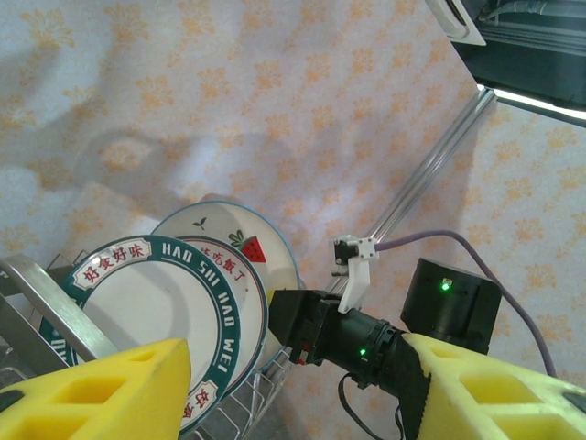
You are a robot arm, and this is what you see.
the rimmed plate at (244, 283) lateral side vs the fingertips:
left
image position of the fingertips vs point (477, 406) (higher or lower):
higher
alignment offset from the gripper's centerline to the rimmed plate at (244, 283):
left 2.0 inches, then down 6.1 inches
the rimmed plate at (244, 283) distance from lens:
15.1 inches
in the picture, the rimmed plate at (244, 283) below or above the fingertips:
above
